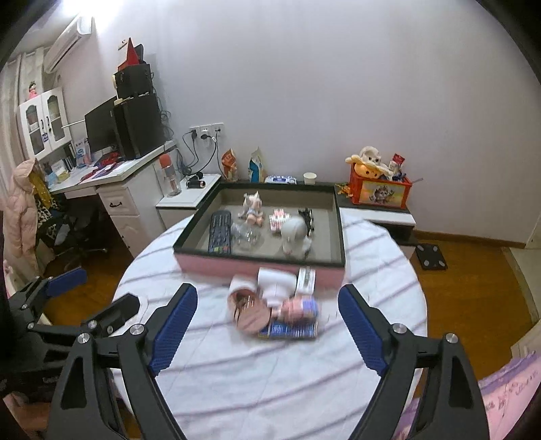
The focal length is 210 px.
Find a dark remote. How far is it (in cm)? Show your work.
Pixel: (220, 237)
Opposite edges: (209, 231), (232, 233)
Span in the image = √((232 - 209)² + (233 - 231)²) = 23 px
Physical span ≈ 4.8 cm
Depth = focal length × physical span / span in the image = 210 × 4.8 / 23 = 43.8 cm
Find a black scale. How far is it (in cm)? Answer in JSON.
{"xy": [431, 257], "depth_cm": 116.8}
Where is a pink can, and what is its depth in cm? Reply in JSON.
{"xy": [301, 306], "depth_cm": 24.6}
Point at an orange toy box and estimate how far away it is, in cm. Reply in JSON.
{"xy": [380, 190], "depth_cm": 96.5}
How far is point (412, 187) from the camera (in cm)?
112.6
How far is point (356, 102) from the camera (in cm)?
90.7
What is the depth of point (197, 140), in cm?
122.4
